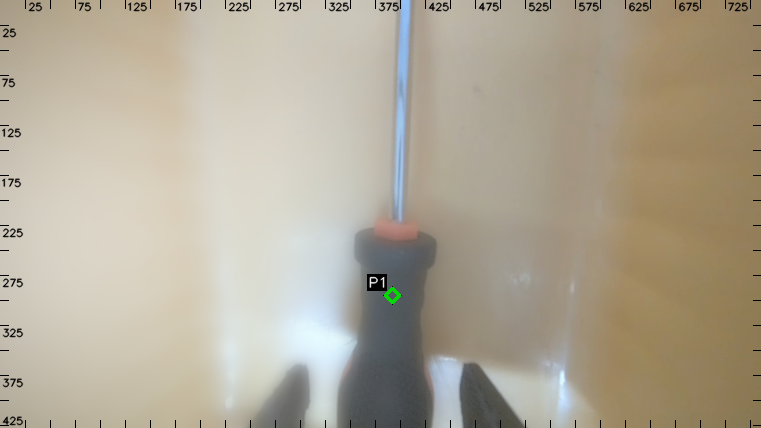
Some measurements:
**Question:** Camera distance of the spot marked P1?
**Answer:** 3.7 in

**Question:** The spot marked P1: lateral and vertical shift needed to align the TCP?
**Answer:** 0.1 in to the right / 0.8 in up

